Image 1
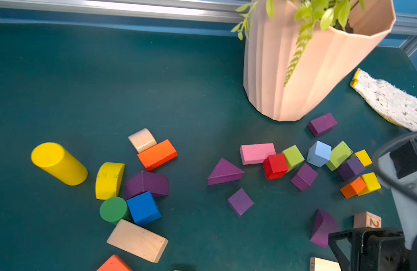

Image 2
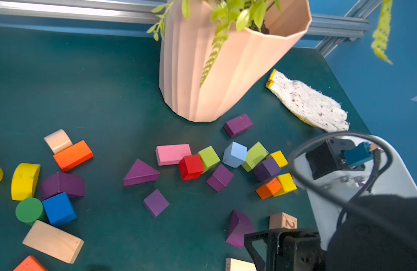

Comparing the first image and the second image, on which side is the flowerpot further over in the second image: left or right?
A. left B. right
A
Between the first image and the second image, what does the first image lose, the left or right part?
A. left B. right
B
